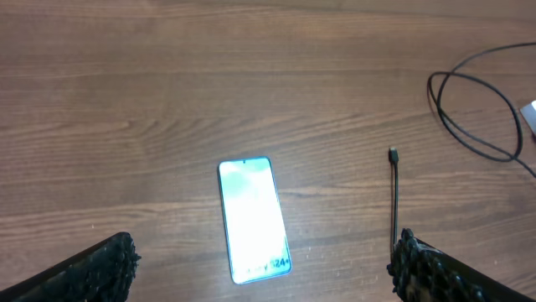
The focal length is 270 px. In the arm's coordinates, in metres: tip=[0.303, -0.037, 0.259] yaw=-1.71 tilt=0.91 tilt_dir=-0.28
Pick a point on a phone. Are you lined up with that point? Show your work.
Phone: at (257, 244)
Spot straight below the gripper: (227, 270)
Gap right in the picture ≈ 0.034 m
Gap up in the picture ≈ 0.031 m
Picture right, in the arm's axes = (cos(yaw), sin(yaw)) = (cos(-1.71), sin(-1.71)) = (-0.139, -0.990)
Picture up, in the arm's axes = (-sin(yaw), cos(yaw)) = (0.990, -0.139)
Move = gap right × picture right + gap up × picture up = 0.034 × (-0.139, -0.990) + 0.031 × (0.990, -0.139) = (0.026, -0.038) m
New position = tip + move = (0.303, -0.037) + (0.026, -0.038) = (0.329, -0.075) m
Distance to move = √(0.026² + (-0.038)²) = 0.046 m
Lined up (within 0.02 m)? 0.046 ≥ 0.02, so no
